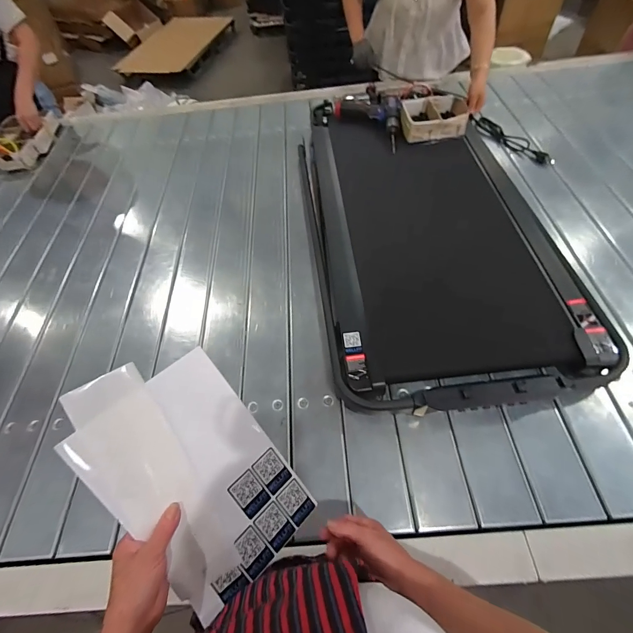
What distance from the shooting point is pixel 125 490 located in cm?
37.0

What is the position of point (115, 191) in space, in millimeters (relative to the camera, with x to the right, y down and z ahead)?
(-707, -441, 1186)

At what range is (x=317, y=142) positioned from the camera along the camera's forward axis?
1.12m

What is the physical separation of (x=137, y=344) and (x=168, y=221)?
1.416ft

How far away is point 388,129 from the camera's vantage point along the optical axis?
3.380 feet

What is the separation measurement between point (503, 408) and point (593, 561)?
237mm

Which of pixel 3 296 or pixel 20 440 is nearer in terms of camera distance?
pixel 20 440

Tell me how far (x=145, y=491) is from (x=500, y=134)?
54.86 inches

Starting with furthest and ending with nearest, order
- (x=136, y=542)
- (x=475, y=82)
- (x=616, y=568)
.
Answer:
(x=475, y=82) > (x=616, y=568) > (x=136, y=542)

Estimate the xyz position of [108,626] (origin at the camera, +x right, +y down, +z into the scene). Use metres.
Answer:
(-0.195, 0.291, 0.316)

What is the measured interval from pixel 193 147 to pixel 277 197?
0.50 m

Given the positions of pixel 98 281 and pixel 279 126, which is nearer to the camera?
pixel 98 281

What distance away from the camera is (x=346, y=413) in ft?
2.16

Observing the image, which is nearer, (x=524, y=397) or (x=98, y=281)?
(x=524, y=397)

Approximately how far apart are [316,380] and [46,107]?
182.5 centimetres

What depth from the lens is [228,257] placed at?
0.94 m

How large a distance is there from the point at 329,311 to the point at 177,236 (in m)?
0.56

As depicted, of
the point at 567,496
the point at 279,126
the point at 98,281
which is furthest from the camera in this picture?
the point at 279,126

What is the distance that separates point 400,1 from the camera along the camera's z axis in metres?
1.23

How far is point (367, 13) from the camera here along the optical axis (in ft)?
4.75

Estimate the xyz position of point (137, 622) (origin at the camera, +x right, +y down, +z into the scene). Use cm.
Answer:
(-17.1, 29.2, 32.2)

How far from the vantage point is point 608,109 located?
138.6 centimetres

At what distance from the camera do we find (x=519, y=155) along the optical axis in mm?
1100
